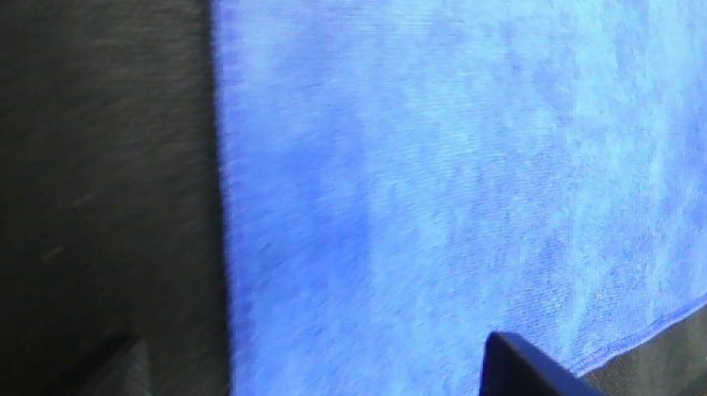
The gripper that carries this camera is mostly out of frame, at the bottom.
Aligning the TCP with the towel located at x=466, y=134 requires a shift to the right.
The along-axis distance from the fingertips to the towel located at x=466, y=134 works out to 7.9 cm.
